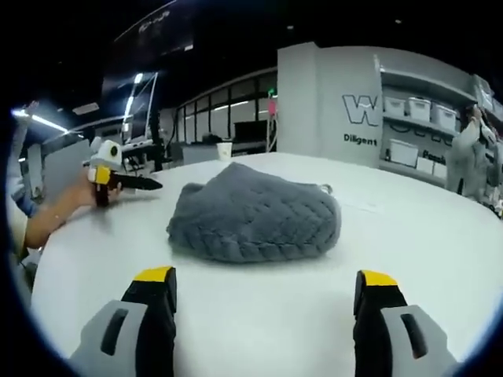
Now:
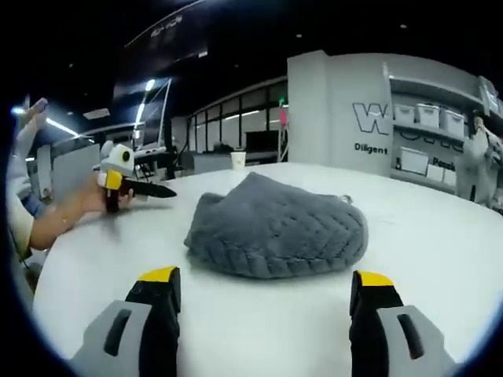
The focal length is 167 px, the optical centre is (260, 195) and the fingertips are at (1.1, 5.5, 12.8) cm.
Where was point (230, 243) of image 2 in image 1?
[206, 228]
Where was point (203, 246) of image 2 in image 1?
[181, 231]
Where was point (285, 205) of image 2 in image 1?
[261, 193]
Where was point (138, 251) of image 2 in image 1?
[127, 241]
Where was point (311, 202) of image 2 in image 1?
[287, 190]
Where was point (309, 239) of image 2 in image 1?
[280, 225]
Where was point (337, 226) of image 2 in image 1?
[308, 213]
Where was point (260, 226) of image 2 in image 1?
[234, 212]
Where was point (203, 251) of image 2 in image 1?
[181, 237]
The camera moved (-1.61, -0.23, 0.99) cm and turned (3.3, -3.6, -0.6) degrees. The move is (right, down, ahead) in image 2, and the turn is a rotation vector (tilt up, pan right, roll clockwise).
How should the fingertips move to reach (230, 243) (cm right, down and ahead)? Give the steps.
Same point in image 1: (206, 228)
Lens distortion: too large to triangulate
Estimated depth ~ 14.2 cm
Right of the camera = (x - centre x) * depth / focal length = (230 - 260) * 14.2 / 167 = -2.6 cm
Down from the camera = (y - centre y) * depth / focal length = (243 - 195) * 14.2 / 167 = 4.1 cm
Offset = (right, down, depth) - fingertips = (-2.6, 4.1, 14.2) - (1.1, 5.5, 12.8) = (-3.7, -1.4, 1.4) cm
If I closed now, would that point be between the fingertips? maybe
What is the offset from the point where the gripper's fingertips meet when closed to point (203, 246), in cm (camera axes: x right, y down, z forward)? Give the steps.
Same point in image 1: (181, 231)
Lens distortion: too large to triangulate
Estimated depth ~ 14.2 cm
Right of the camera ~ -5.2 cm
Down from the camera ~ 4.7 cm
Offset = (right, down, depth) - fingertips = (-5.2, 4.7, 14.2) - (1.1, 5.5, 12.8) = (-6.3, -0.8, 1.4) cm
If I closed now, would that point be between the fingertips? no
